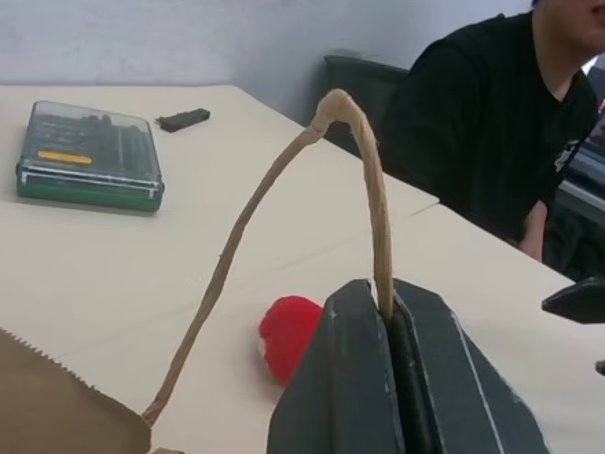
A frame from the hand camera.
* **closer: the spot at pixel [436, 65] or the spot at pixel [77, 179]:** spot at pixel [77, 179]
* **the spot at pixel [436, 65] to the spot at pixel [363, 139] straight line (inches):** 36.9
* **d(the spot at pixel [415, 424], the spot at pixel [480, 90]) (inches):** 38.3
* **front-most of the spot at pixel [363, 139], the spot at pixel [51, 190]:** spot at pixel [363, 139]
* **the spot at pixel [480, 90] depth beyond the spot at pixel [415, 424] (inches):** 35.0
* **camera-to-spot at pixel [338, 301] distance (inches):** 3.2
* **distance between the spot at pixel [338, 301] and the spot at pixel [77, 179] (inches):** 18.6
